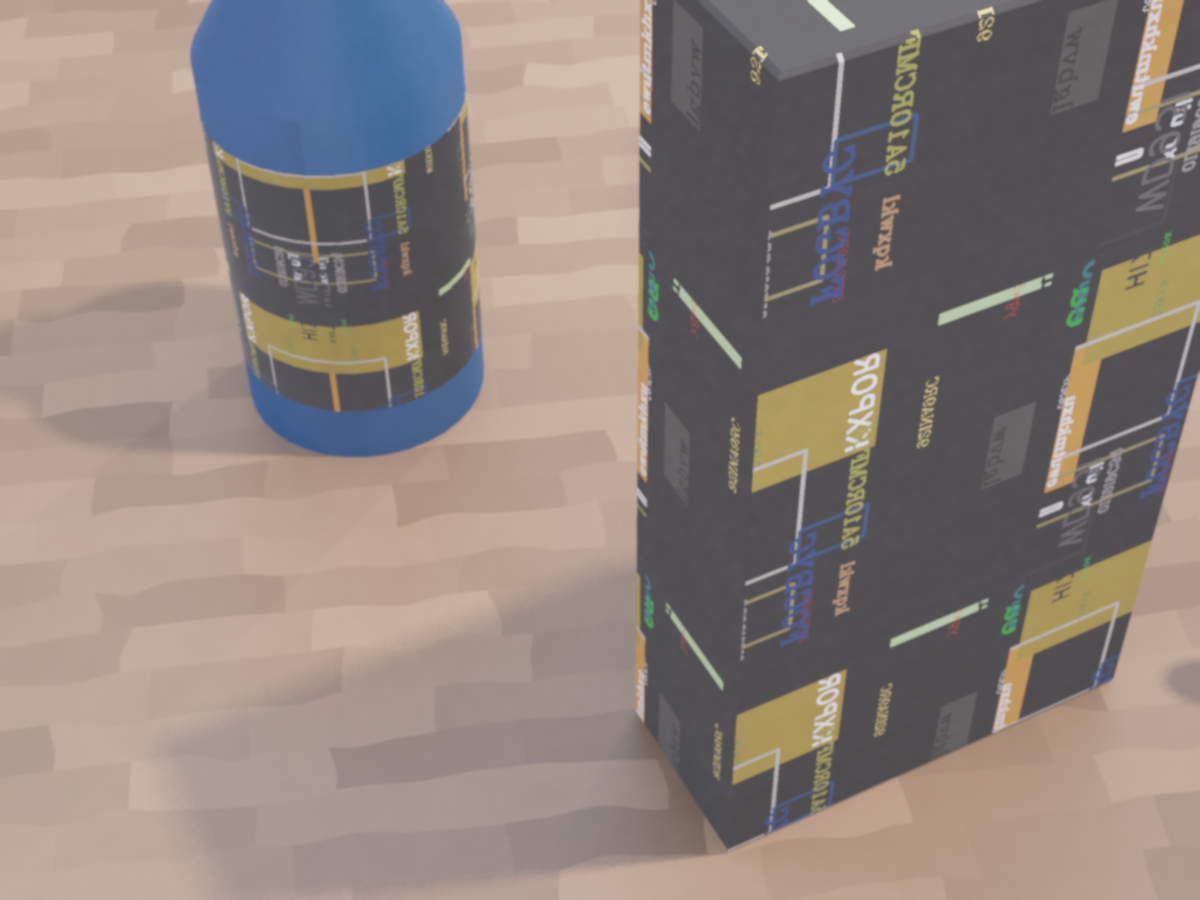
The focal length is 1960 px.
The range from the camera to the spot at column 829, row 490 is 320 mm.
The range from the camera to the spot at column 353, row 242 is 416 mm.
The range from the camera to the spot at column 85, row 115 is 561 mm.
